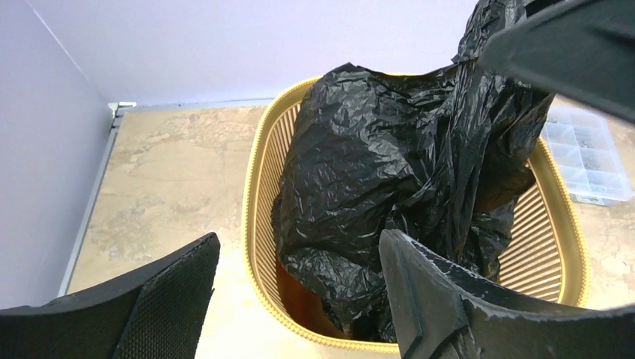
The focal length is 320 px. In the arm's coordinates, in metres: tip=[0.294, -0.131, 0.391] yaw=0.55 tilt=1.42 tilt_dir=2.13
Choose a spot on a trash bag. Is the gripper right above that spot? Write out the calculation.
Trash bag: at (411, 147)
Going straight down, the gripper lands at: (316, 340)
Gap right in the picture ≈ 0.067 m
Gap up in the picture ≈ 0.075 m
Picture right, in the arm's axes = (cos(yaw), sin(yaw)) = (cos(0.55), sin(0.55)) = (0.853, 0.523)
Picture up, in the arm's axes = (-sin(yaw), cos(yaw)) = (-0.523, 0.853)
Move = gap right × picture right + gap up × picture up = 0.067 × (0.853, 0.523) + 0.075 × (-0.523, 0.853) = (0.018, 0.099) m
New position = tip + move = (0.294, -0.131) + (0.018, 0.099) = (0.312, -0.032) m
Length of the move = √(0.018² + 0.099²) = 0.101 m
Lined up (within 0.02 m)? 0.101 ≥ 0.02, so no
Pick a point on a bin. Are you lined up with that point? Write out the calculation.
Bin: at (545, 268)
Going straight down, the gripper lands at: (316, 340)
Gap right in the picture ≈ 0.184 m
Gap up in the picture ≈ 0.020 m
Picture right, in the arm's axes = (cos(yaw), sin(yaw)) = (cos(0.55), sin(0.55)) = (0.853, 0.523)
Picture up, in the arm's axes = (-sin(yaw), cos(yaw)) = (-0.523, 0.853)
Move = gap right × picture right + gap up × picture up = 0.184 × (0.853, 0.523) + 0.020 × (-0.523, 0.853) = (0.146, 0.113) m
New position = tip + move = (0.294, -0.131) + (0.146, 0.113) = (0.440, -0.018) m
Length of the move = √(0.146² + 0.113²) = 0.185 m
Lined up (within 0.02 m)? 0.185 ≥ 0.02, so no
